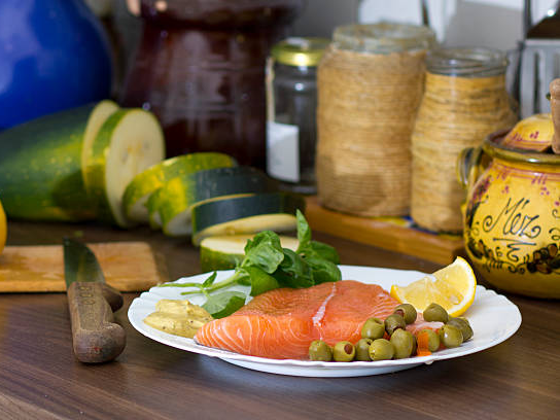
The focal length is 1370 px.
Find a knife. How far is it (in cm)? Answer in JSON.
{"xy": [91, 306], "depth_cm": 93.3}
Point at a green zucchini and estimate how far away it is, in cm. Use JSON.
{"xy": [204, 193], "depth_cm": 113.4}
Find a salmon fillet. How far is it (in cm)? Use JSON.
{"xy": [300, 319], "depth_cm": 87.9}
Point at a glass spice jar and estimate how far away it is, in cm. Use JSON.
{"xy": [454, 128], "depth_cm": 107.3}
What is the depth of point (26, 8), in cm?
134.3
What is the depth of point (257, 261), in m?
0.949
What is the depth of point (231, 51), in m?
1.293
